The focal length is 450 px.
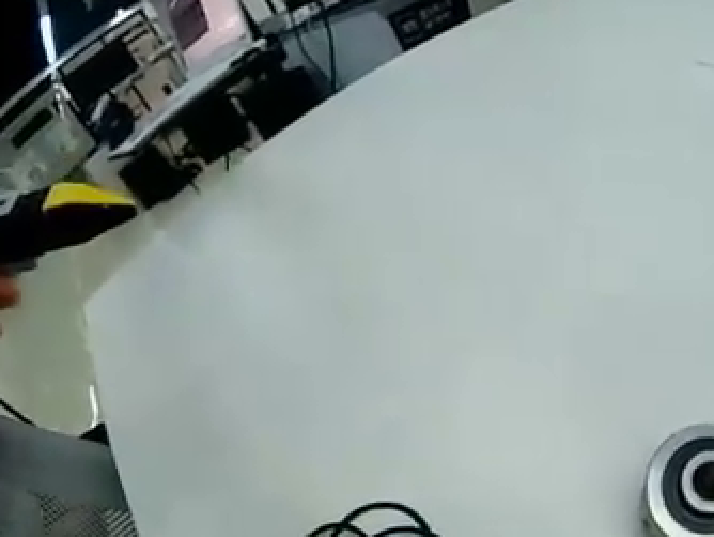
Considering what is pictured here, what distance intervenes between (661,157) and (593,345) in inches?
6.12

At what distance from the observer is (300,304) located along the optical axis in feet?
0.89

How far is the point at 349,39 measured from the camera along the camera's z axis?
206.9 cm

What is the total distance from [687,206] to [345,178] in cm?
26.3

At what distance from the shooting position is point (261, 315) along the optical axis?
282 mm

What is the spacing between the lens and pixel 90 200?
0.18m

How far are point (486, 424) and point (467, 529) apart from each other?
42 millimetres

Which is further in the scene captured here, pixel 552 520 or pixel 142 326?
pixel 142 326

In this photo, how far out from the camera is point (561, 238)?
21.8cm

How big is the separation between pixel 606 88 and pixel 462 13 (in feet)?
6.78

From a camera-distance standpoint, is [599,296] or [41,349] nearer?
[599,296]

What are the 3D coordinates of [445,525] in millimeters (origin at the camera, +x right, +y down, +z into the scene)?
(31, 88, 137)

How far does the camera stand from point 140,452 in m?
0.24

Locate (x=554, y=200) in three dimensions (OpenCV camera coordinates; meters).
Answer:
(0.113, -0.043, 0.243)

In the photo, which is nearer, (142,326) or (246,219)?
(142,326)

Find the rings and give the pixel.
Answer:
(379, 527)

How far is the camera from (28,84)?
418.8 cm

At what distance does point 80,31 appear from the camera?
4170 millimetres
